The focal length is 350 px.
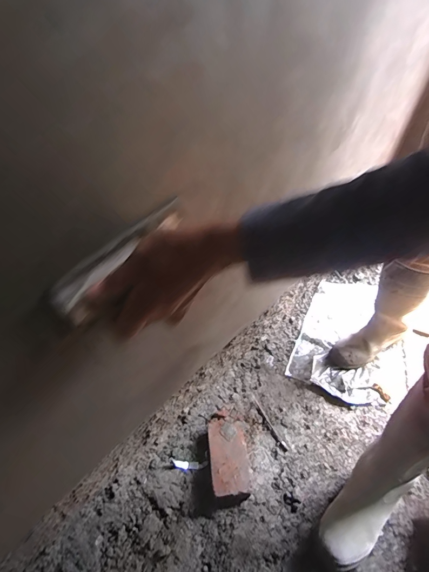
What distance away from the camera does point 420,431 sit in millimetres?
566

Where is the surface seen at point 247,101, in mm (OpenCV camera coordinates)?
(36, -202, 379)

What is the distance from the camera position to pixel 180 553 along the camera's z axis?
2.361 feet

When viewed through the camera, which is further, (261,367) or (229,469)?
(261,367)

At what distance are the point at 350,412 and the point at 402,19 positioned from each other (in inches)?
33.13

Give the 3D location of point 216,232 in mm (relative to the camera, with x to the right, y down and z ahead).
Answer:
(2, -51, 329)

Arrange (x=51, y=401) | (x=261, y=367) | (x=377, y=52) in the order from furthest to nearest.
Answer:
(x=261, y=367) > (x=377, y=52) > (x=51, y=401)

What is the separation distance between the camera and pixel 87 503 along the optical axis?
2.418 ft

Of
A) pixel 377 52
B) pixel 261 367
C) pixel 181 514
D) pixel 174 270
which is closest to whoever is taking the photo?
pixel 174 270

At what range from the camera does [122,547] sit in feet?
2.40

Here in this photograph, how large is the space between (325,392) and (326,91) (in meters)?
0.74

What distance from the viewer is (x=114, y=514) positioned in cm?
75.9

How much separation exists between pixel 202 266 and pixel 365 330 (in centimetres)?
84.4

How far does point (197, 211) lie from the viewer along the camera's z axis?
41.6 centimetres

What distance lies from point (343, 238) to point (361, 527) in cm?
65.9

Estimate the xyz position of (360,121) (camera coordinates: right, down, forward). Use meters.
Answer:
(0.271, -0.304, 0.640)

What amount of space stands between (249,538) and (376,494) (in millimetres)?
279

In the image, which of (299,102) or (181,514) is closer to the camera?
(299,102)

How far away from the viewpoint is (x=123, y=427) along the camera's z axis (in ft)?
1.94

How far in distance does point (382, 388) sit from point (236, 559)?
22.30 inches

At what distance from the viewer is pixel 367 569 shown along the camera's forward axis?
27.41 inches

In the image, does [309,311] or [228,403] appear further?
[309,311]

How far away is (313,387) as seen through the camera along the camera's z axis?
95.6 cm
